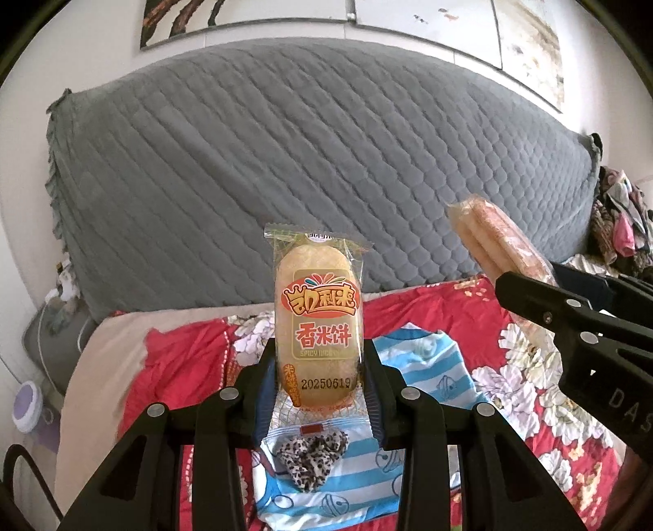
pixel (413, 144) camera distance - 46.8 cm
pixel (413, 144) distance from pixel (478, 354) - 44.6 cm
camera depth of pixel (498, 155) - 50.2 cm
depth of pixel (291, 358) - 10.0 cm
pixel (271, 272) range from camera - 54.1 cm
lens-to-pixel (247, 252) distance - 51.0 cm
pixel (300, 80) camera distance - 37.6 cm
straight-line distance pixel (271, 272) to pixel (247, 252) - 6.9 cm
